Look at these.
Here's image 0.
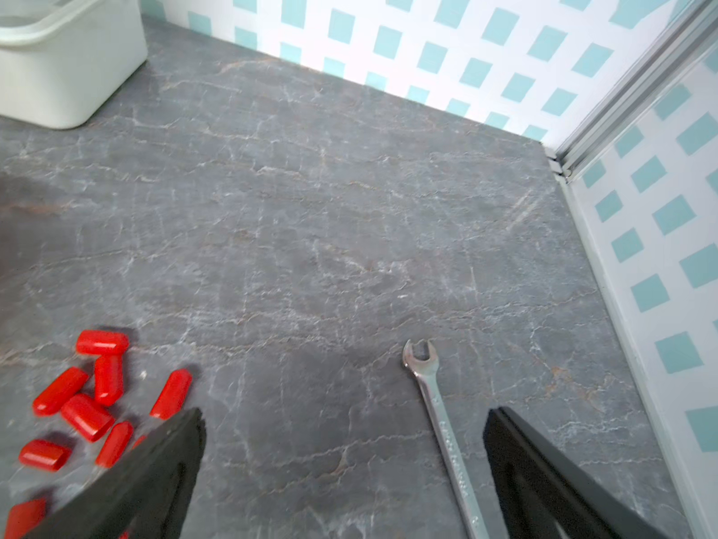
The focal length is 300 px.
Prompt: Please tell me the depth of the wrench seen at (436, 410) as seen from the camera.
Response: 0.200 metres

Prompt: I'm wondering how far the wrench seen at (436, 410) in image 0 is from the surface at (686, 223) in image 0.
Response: 0.330 metres

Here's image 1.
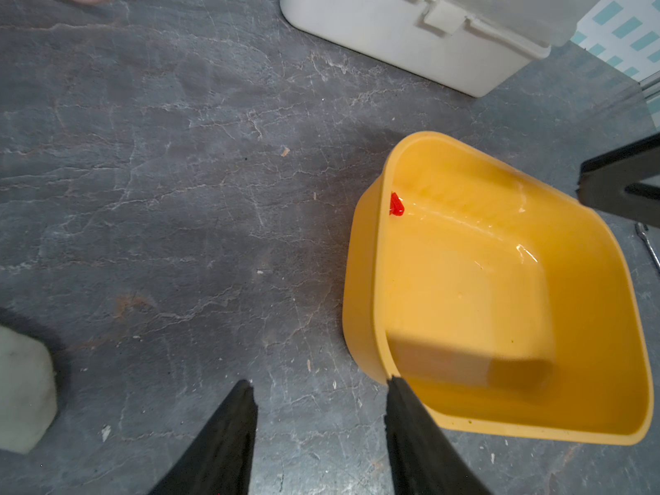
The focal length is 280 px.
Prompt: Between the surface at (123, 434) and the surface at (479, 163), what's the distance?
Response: 0.267 metres

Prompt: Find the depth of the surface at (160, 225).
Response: 0.164 metres

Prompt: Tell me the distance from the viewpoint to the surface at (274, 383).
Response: 0.172 metres

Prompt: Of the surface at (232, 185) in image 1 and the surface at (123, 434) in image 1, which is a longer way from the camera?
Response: the surface at (232, 185) in image 1

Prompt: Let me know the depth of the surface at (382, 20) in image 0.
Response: 0.365 metres

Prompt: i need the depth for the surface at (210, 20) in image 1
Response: 0.210 metres

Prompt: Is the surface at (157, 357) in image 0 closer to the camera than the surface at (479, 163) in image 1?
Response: yep

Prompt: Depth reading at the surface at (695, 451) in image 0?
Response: 0.275 metres

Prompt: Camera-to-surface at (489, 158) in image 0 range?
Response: 0.378 metres

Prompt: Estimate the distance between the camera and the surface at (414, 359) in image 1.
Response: 0.213 metres

